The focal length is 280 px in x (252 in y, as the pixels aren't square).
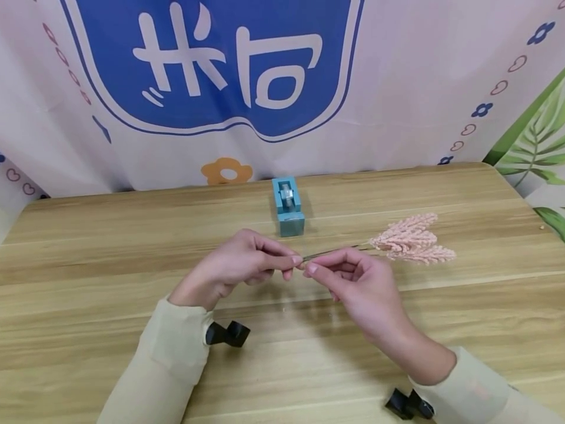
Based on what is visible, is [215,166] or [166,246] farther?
[215,166]

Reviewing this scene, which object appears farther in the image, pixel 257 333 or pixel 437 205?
pixel 437 205

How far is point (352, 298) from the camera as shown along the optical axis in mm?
304

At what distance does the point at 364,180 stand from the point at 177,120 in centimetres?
39.5

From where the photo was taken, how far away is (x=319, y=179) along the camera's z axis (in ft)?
2.03

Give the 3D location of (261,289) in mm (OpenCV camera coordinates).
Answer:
(-34, 136, 448)

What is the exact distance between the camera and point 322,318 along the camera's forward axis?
42.1 centimetres

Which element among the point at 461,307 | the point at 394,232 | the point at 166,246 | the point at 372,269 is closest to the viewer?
the point at 372,269

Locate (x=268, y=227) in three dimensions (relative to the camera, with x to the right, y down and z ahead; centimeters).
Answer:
(-2.6, 3.2, 52.6)

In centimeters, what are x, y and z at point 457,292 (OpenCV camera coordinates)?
(27.0, 13.8, 44.2)

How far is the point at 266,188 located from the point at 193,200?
0.15 m

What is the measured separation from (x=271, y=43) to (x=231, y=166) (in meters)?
0.26

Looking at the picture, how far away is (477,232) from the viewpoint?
51.8cm

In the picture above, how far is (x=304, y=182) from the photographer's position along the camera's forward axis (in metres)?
0.61

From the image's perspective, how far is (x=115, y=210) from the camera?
22.18 inches

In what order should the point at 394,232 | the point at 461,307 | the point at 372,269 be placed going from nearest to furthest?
1. the point at 372,269
2. the point at 394,232
3. the point at 461,307

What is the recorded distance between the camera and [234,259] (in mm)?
321

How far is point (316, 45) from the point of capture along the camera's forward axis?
39.1 cm

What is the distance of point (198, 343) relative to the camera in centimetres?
29.6

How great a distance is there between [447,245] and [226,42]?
49.2 centimetres

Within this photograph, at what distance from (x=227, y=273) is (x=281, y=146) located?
1.058ft

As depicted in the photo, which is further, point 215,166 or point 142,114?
point 215,166

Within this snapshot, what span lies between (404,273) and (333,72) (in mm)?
371
